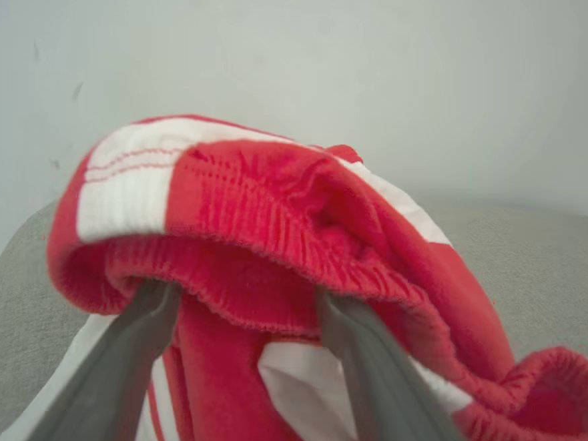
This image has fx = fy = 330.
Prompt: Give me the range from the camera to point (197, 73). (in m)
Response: 0.338 m.

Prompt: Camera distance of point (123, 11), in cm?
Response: 28.7 cm.

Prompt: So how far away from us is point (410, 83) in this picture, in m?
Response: 0.403 m.

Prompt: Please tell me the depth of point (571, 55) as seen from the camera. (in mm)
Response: 421 mm.

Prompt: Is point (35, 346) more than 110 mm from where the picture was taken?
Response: Yes.

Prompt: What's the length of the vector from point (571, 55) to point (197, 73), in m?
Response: 0.441 m.

